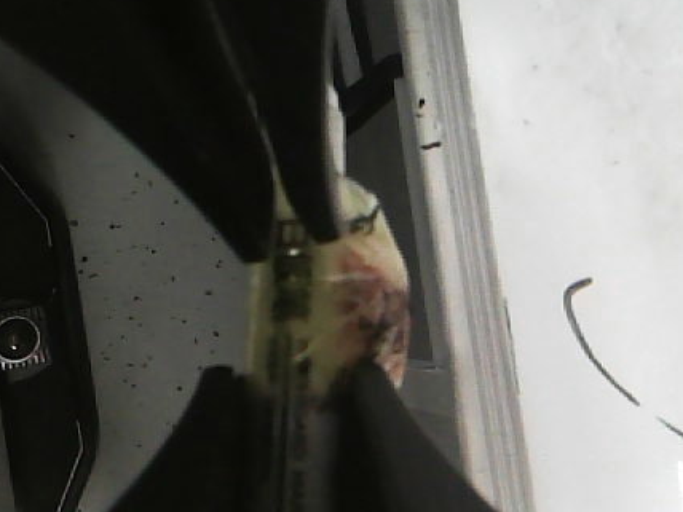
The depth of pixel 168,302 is 104.6 centimeters.
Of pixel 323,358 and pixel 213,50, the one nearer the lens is pixel 213,50.
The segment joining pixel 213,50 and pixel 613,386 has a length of 17.8 centimeters.
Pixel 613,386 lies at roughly 22.9 centimeters from the camera.
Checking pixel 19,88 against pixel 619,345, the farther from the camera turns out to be pixel 19,88.
